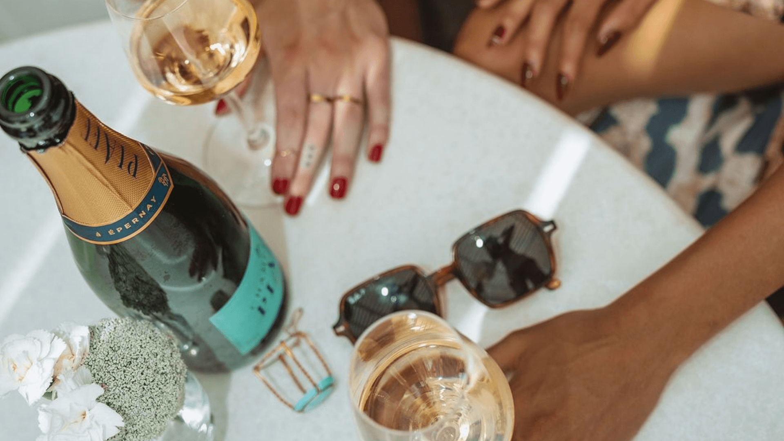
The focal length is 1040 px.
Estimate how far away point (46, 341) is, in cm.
47.1
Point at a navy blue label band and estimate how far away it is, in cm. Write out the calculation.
Pixel: (132, 217)
Endpoints: (89, 241), (171, 179)
Size in the image = √((171 − 89)² + (241 − 179)²) = 103 px
Actual size ≈ 5.2 cm
Depth = focal length × actual size ÷ size in the image = 1040 × 5.2 ÷ 103 = 52.5 cm
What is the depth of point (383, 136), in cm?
66.9
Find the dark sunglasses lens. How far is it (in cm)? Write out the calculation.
Pixel: (388, 298)
Endpoints: (343, 313), (429, 284)
Size in the image = √((429 − 343)² + (313 − 284)²) = 91 px
Actual size ≈ 5.3 cm
Depth = focal length × actual size ÷ size in the image = 1040 × 5.3 ÷ 91 = 60.6 cm
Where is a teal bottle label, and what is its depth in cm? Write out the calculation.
Pixel: (253, 299)
Endpoints: (239, 350), (266, 246)
Size in the image = √((266 − 239)² + (350 − 246)²) = 107 px
Actual size ≈ 6.0 cm
Depth = focal length × actual size ÷ size in the image = 1040 × 6.0 ÷ 107 = 58.3 cm
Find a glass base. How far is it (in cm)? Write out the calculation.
Pixel: (240, 164)
Endpoints: (214, 122), (266, 206)
Size in the image = √((266 − 214)² + (206 − 122)²) = 99 px
Actual size ≈ 6.6 cm
Depth = focal length × actual size ÷ size in the image = 1040 × 6.6 ÷ 99 = 69.3 cm
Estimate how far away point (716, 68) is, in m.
0.79
